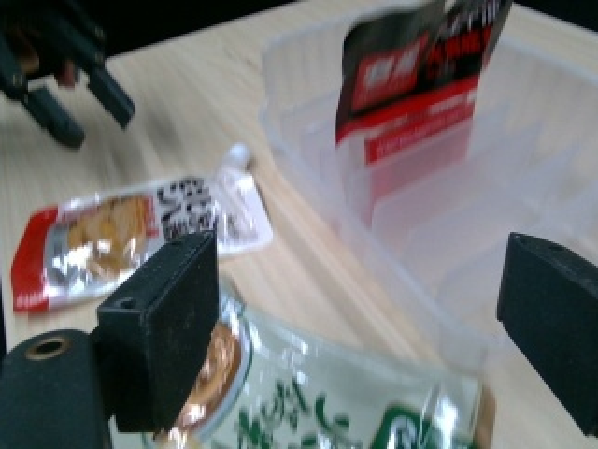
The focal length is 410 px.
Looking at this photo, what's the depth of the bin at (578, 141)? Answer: 224mm
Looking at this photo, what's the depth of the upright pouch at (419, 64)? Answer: 202mm
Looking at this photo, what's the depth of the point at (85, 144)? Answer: 375mm
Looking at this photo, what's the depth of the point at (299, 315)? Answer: 236mm
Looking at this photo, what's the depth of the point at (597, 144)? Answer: 216mm
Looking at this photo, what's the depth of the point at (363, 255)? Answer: 231mm
